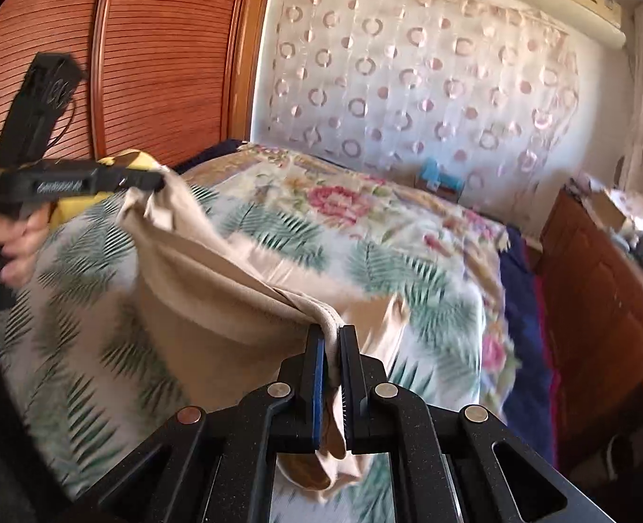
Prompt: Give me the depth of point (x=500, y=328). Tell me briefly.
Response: From the viewpoint of this photo, point (x=500, y=328) is 28.0in away.

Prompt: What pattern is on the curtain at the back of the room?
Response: The curtain has a pattern of rings and dots.

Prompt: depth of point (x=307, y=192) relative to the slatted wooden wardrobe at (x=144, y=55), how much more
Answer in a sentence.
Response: The camera's distance to point (x=307, y=192) is greater than its distance to the slatted wooden wardrobe at (x=144, y=55) by 20.1in.

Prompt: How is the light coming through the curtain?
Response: Bright and backlit

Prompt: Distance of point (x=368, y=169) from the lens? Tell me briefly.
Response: Point (x=368, y=169) has a depth from the camera of 81.4in.

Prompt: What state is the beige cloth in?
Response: Bunched up and held in grippers

